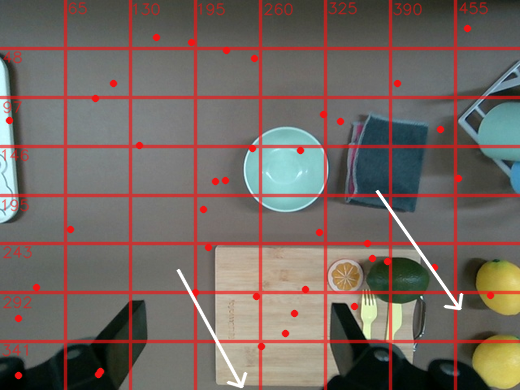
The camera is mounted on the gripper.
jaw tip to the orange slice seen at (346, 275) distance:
14.6 inches
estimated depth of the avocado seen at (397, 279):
17.5 inches
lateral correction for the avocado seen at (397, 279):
8.1 inches right
